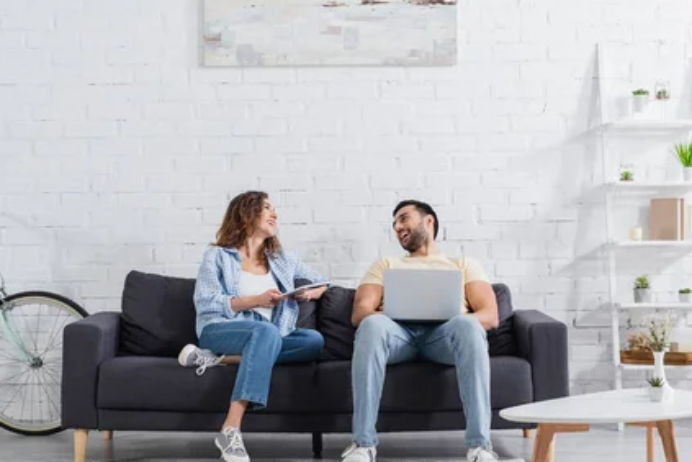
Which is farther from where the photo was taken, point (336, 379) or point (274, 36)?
point (274, 36)

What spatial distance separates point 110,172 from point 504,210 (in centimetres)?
190

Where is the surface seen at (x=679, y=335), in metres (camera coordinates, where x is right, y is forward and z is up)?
(1.61, 4.97, -0.50)

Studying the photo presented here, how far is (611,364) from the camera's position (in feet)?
16.3

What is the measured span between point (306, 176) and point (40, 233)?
131 centimetres

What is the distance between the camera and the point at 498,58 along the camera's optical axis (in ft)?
16.4

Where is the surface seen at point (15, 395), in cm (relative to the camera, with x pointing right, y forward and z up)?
(-157, 486, -78)

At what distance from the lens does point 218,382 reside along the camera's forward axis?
391 centimetres

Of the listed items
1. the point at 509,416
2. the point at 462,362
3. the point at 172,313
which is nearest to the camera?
the point at 509,416

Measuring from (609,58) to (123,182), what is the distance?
2.41 m

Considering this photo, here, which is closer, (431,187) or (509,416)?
(509,416)

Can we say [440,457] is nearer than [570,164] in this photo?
Yes

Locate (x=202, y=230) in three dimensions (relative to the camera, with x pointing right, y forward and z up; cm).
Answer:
(-69, 494, 0)

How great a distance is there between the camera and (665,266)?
501 centimetres

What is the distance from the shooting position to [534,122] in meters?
5.00

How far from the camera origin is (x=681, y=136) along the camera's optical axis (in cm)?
501

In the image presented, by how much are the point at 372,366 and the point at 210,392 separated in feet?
2.12

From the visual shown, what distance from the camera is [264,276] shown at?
14.0 ft

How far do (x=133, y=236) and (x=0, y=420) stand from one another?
1.03 metres

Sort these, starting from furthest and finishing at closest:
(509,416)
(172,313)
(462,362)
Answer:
1. (172,313)
2. (462,362)
3. (509,416)

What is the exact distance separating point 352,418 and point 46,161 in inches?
81.9

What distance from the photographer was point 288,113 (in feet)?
16.3

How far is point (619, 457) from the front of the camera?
157 inches
